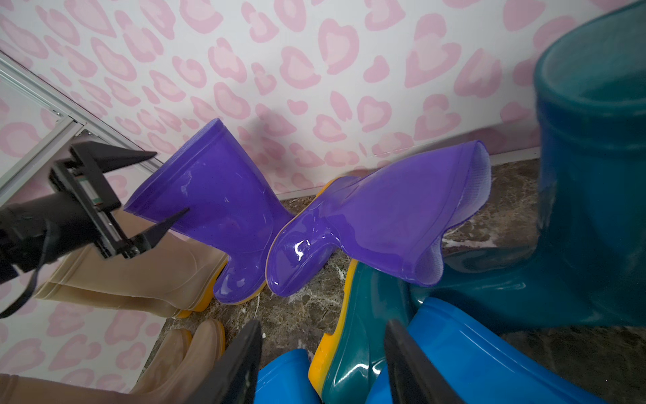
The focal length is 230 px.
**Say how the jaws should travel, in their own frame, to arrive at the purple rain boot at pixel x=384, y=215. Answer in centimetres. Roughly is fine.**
Right by 7 centimetres, then down by 4 centimetres, then forward by 16 centimetres

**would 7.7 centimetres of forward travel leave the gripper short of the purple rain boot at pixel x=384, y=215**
Yes

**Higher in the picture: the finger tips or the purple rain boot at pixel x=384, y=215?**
The purple rain boot at pixel x=384, y=215

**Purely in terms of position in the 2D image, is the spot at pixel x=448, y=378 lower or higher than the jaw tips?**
Lower

